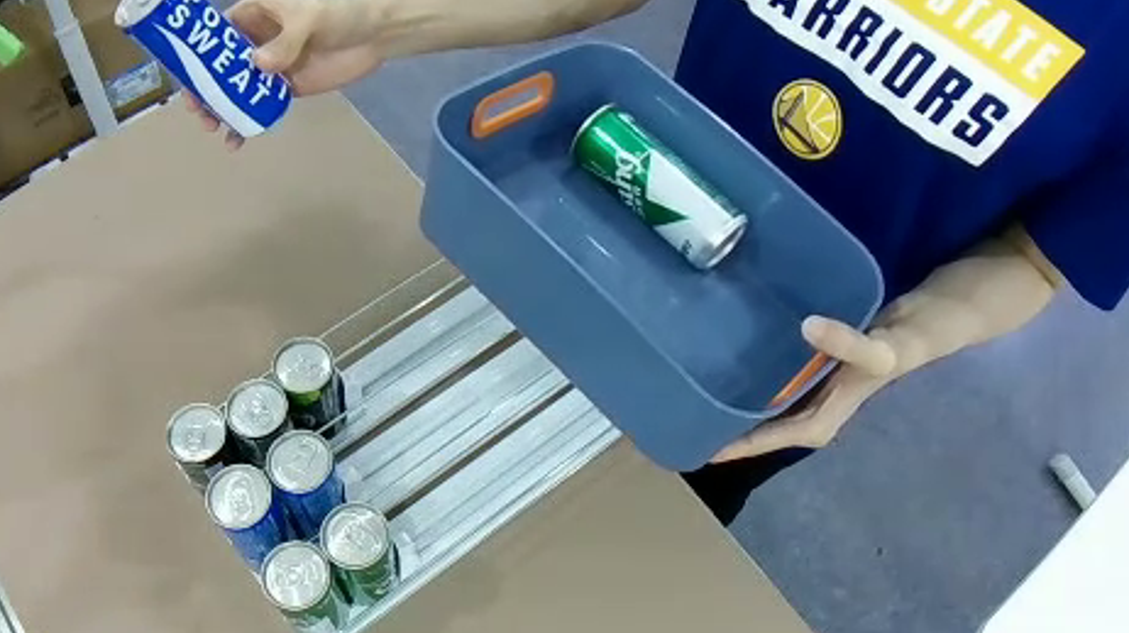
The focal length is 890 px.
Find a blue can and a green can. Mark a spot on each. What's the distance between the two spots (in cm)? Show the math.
Blue can: at (240, 497), depth ≈ 67.8 cm
Green can: at (619, 152), depth ≈ 62.3 cm
Offset across the image ≈ 38.8 cm
Depth offset = 67.8 - 62.3 = 5.5 cm
Total distance = √(offset across the image² + depth offset²) = √(38.8² + 5.5²) = 39.2 cm
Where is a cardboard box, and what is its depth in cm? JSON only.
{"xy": [10, 118], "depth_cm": 200.4}
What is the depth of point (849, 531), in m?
1.724
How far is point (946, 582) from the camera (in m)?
1.665
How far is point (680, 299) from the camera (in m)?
0.636
